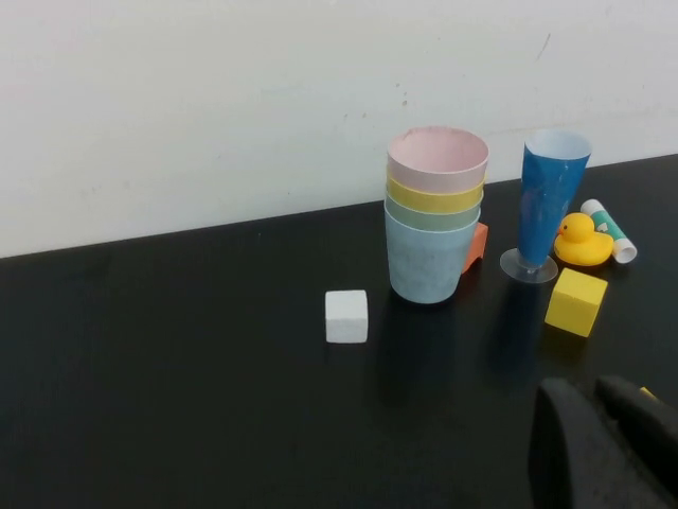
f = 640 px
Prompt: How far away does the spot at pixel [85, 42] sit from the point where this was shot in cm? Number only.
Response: 52.3

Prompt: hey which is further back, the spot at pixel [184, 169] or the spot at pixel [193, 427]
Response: spot at pixel [184, 169]

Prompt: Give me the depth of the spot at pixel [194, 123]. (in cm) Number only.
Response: 59.6

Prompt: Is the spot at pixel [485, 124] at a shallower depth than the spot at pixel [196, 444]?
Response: no

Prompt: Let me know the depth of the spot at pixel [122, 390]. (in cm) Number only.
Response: 48.0

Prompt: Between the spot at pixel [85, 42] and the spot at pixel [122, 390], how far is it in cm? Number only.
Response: 27.9

